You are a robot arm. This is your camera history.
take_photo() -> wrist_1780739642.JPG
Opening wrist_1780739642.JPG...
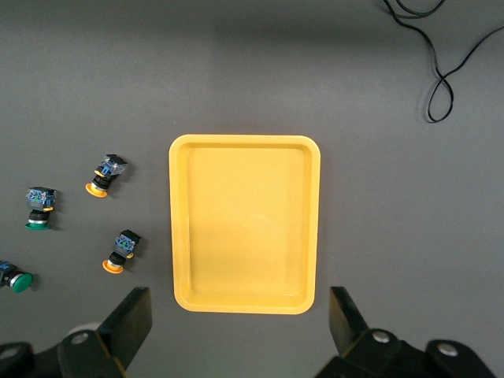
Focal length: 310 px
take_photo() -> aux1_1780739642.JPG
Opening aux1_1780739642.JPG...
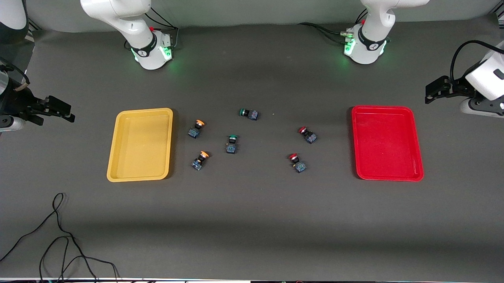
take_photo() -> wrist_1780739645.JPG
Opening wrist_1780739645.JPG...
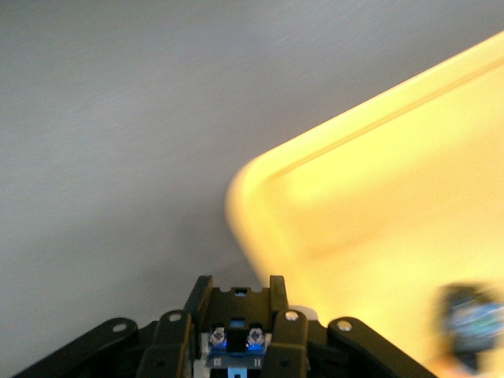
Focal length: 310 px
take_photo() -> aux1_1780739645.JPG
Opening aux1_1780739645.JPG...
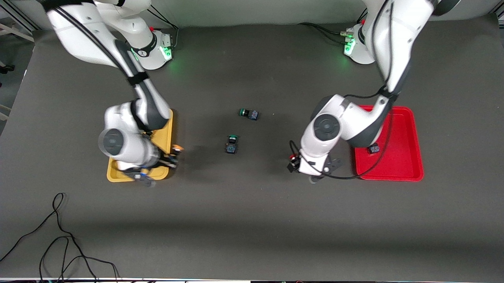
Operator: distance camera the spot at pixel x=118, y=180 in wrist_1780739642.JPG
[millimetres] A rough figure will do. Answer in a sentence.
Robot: The range from the camera to the spot at pixel x=118, y=180 in wrist_1780739642.JPG is 586 mm.
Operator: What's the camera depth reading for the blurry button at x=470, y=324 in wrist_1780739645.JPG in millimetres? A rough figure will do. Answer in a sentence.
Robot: The distance from the camera to the blurry button at x=470, y=324 in wrist_1780739645.JPG is 226 mm.
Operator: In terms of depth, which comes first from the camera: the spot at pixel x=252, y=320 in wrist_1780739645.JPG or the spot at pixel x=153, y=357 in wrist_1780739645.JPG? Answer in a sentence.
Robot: Comparing the spot at pixel x=252, y=320 in wrist_1780739645.JPG with the spot at pixel x=153, y=357 in wrist_1780739645.JPG, the nearer to the camera is the spot at pixel x=153, y=357 in wrist_1780739645.JPG.
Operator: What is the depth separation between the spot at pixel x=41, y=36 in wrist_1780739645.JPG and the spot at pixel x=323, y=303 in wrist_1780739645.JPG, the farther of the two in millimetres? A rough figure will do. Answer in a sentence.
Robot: How much farther the spot at pixel x=323, y=303 in wrist_1780739645.JPG is than the spot at pixel x=41, y=36 in wrist_1780739645.JPG from the camera: 48 mm.
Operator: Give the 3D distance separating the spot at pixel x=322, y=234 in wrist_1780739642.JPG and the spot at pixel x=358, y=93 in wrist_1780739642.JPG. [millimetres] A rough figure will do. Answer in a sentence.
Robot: A string stretched from the spot at pixel x=322, y=234 in wrist_1780739642.JPG to the spot at pixel x=358, y=93 in wrist_1780739642.JPG would measure 266 mm.
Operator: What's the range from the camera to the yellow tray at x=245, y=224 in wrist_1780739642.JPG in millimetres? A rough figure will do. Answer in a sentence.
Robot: In camera coordinates, the yellow tray at x=245, y=224 in wrist_1780739642.JPG has a depth of 583 mm.
